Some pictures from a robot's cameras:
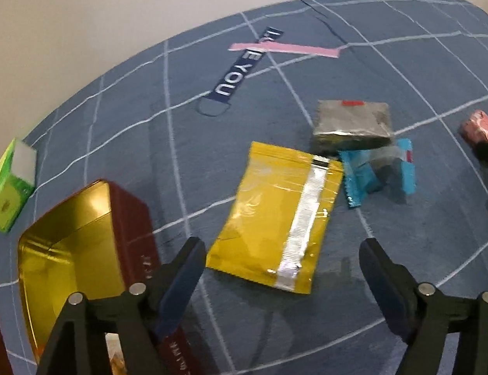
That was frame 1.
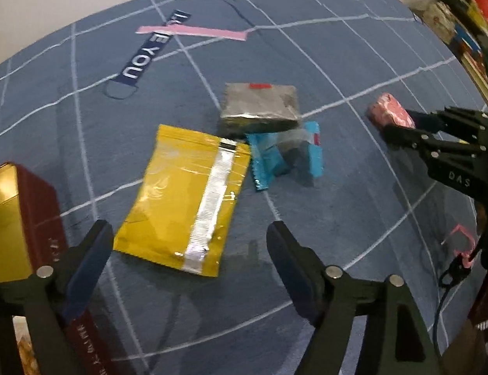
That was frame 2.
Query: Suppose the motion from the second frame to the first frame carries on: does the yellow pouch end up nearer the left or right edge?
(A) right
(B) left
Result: A
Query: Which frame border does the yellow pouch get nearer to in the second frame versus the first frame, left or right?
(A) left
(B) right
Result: A
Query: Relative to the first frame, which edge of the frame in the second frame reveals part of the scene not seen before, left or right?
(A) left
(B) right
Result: B
